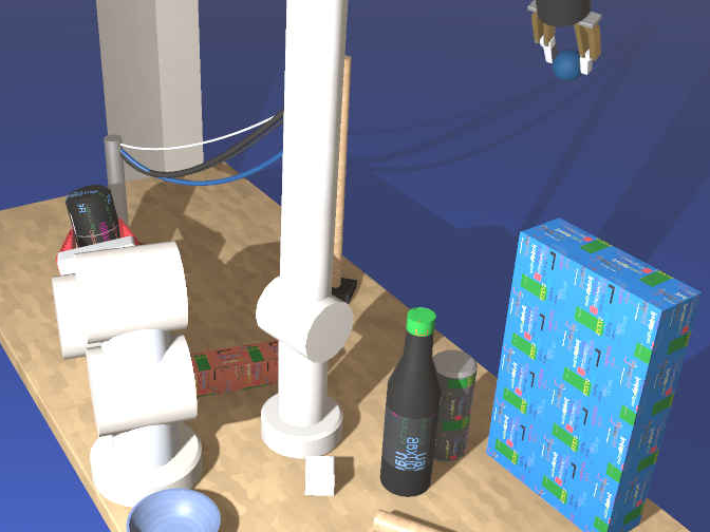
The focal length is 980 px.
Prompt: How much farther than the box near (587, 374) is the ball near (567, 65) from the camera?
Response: Roughly 30.2 cm

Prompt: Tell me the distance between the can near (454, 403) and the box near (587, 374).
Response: Roughly 17.4 cm

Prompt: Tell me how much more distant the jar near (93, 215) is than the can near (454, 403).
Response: Roughly 21.5 cm

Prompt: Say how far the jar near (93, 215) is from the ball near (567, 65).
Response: Roughly 67.9 cm

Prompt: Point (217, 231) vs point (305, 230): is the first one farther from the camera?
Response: Yes

